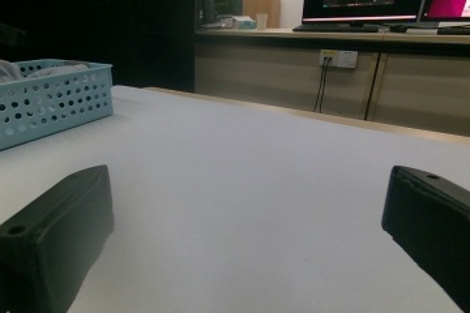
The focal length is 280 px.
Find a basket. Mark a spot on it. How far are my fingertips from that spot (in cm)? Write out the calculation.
Where the fingertips would meet: at (243, 172), depth ~ 11.2 cm
Basket: at (1, 115), depth ~ 35.3 cm
Forward = object depth - fingertip depth = 35.3 - 11.2 = 24.1 cm
Right of the fingertips ~ -28.4 cm
Down from the fingertips ~ -5.8 cm
Distance = sqrt(forward**2 + right**2 + down**2) = sqrt(24.1**2 + (-28.4)**2 + (-5.8)**2) = 37.7 cm
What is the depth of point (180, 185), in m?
0.29
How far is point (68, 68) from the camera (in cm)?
46.9
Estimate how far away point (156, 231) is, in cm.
22.7
